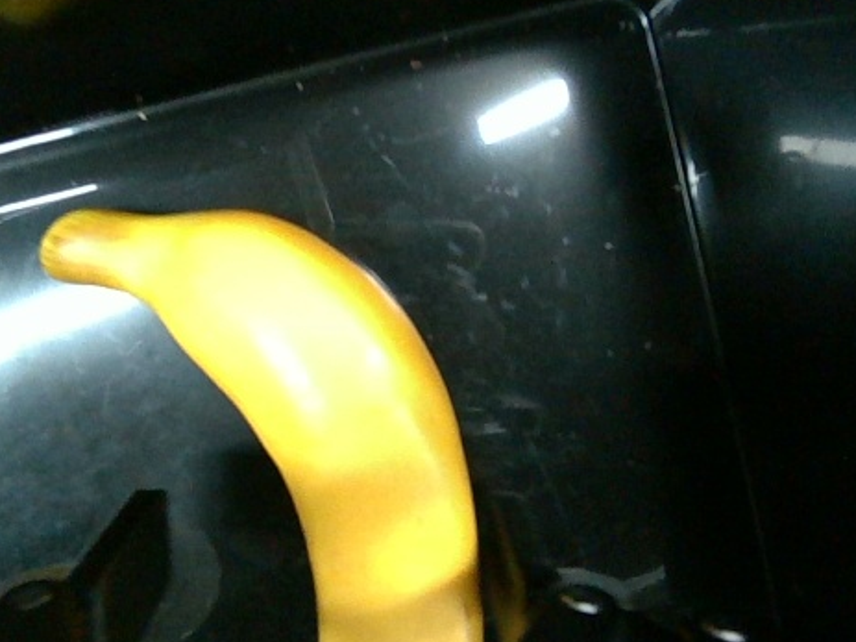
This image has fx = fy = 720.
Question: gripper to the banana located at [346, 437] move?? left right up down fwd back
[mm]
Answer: Right 6 mm, up 36 mm and back 31 mm.

